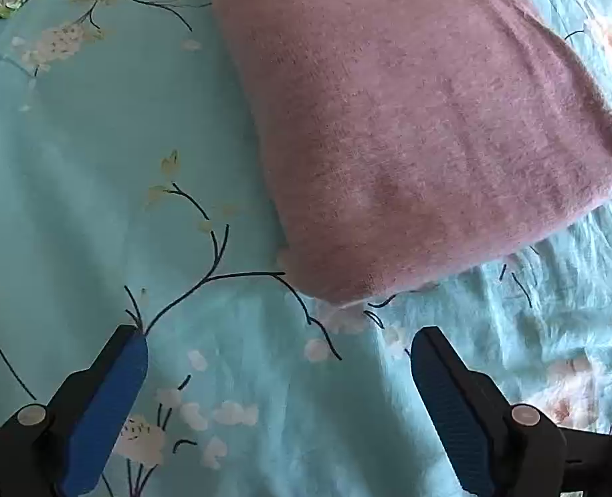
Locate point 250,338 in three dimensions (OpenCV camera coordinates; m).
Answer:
(-0.025, 0.042, 0.186)

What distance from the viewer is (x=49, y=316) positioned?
0.170m

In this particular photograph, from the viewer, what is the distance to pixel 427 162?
0.618ft

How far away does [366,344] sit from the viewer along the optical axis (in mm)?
188

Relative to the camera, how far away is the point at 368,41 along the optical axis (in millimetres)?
190

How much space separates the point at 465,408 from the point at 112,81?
268 mm

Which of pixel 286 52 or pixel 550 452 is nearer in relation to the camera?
pixel 550 452

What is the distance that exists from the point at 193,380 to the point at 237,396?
2.0 centimetres

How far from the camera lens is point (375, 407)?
0.178 metres

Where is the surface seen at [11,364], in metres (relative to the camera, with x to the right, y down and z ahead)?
(-0.140, 0.059, 0.157)

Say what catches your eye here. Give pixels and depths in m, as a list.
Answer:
- mauve knitted garment (407, 93): 0.190 m
- turquoise floral bed sheet (19, 186): 0.198 m

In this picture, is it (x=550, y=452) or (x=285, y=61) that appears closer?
(x=550, y=452)

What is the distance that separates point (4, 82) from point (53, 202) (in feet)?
0.426

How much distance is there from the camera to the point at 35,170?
204 mm

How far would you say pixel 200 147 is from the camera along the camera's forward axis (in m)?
0.223

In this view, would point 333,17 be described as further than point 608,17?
No

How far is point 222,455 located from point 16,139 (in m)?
0.224

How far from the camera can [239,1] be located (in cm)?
21.1
